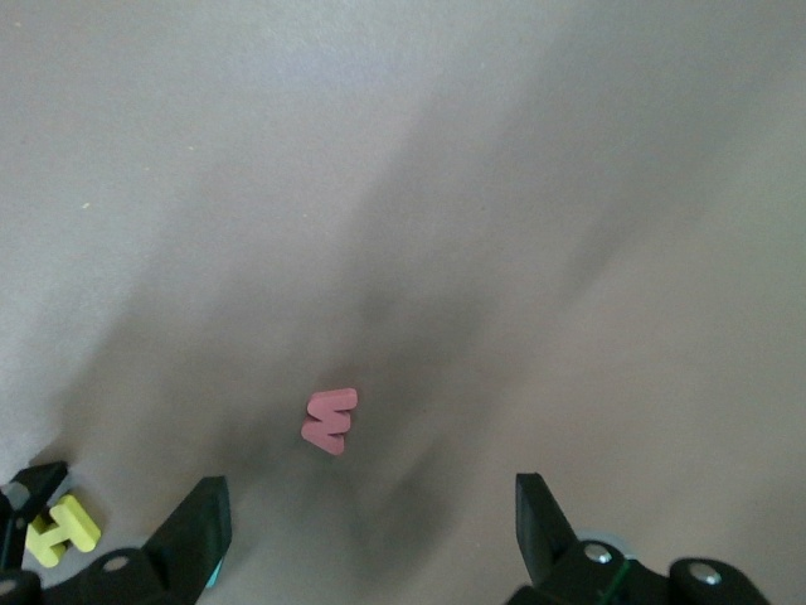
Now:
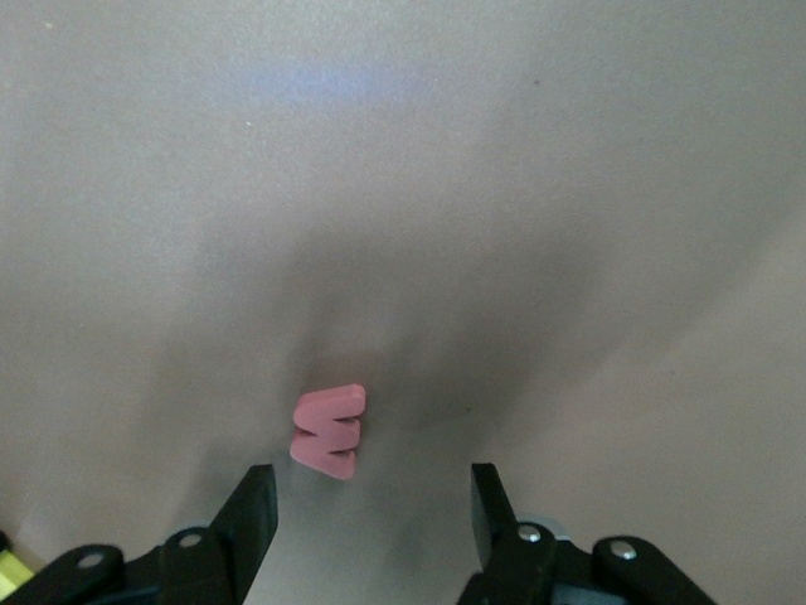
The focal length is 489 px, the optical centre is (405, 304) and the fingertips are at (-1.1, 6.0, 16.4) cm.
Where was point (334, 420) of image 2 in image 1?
[335, 411]
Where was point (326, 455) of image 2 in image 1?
[326, 436]
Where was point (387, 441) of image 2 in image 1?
[369, 429]
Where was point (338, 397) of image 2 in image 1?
[338, 396]
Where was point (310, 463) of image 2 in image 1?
[314, 441]
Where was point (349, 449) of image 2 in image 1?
[341, 433]
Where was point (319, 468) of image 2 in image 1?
[320, 445]
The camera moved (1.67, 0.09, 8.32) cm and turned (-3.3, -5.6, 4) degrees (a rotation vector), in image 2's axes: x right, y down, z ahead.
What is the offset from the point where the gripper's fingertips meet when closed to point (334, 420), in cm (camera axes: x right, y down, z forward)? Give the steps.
Same point in image 1: (335, 411)
Lens distortion: small
Without the rotation = (335, 411) rotated by (3.3, 5.6, -4) degrees = (390, 384)
Shift in x = 390 - 334 = 56 px
Pixels from centre = 390 - 405 = -15 px
Depth = (focal length × move right - pixels from centre × move ahead) / shift = (489 × 1.67 - (-15) × 8.32) / 56 = (816.63 - (-124.8)) / 56 = 941.43 / 56 = 16.8 cm
Right of the camera = (x - centre x) × depth / focal length = (334 - 405) × 16.8 / 489 = -2.4 cm
Down from the camera = (y - centre y) × depth / focal length = (420 - 304) × 16.8 / 489 = 4.0 cm
From the fingertips = (right, down, depth) - fingertips = (-2.4, 4.0, 16.8) - (-1.1, 6.0, 16.4) = (-1.3, -2.0, 0.4) cm
Would the fingertips close on that exact spot? no
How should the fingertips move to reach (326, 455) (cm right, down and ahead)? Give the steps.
Same point in image 1: (326, 436)
Lens distortion: small
Without the rotation = (326, 436) rotated by (3.3, 5.6, -4) degrees = (383, 408)
Shift in x = 383 - 326 = 57 px
Pixels from centre = 383 - 405 = -22 px
Depth = (focal length × move right - pixels from centre × move ahead) / shift = (489 × 1.67 - (-22) × 8.32) / 57 = (816.63 - (-183.04)) / 57 = 999.67 / 57 = 17.5 cm
Right of the camera = (x - centre x) × depth / focal length = (326 - 405) × 17.5 / 489 = -2.8 cm
Down from the camera = (y - centre y) × depth / focal length = (455 - 304) × 17.5 / 489 = 5.4 cm
From the fingertips = (right, down, depth) - fingertips = (-2.8, 5.4, 17.5) - (-1.1, 6.0, 16.4) = (-1.7, -0.6, 1.1) cm
Would the fingertips close on that exact spot? maybe
